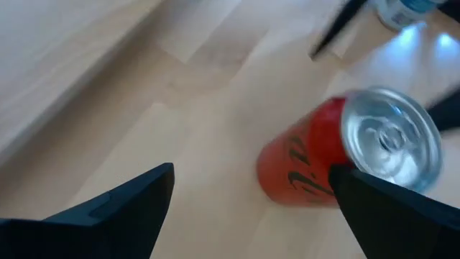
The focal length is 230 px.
### Nearest to the fingers out of the silver lid and the white can?
Options: the silver lid | the white can
the silver lid

